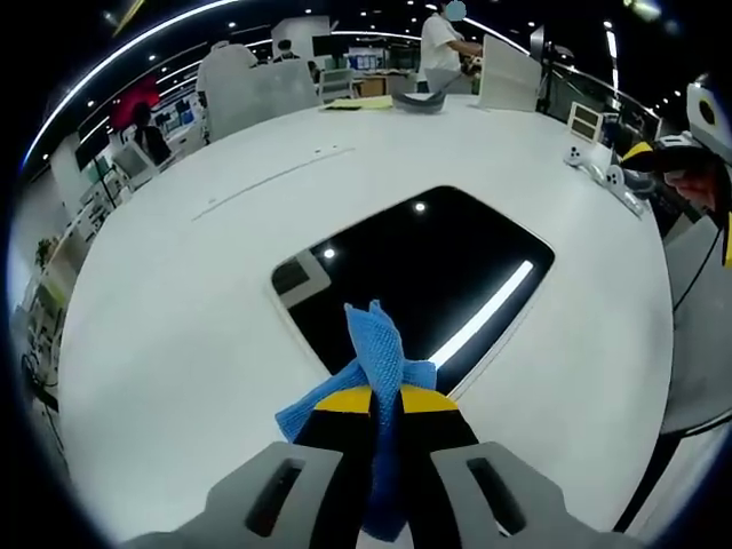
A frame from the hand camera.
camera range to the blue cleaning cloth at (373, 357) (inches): 4.5
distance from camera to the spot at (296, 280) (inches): 7.2
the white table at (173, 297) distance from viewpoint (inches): 7.2
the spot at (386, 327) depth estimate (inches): 4.9
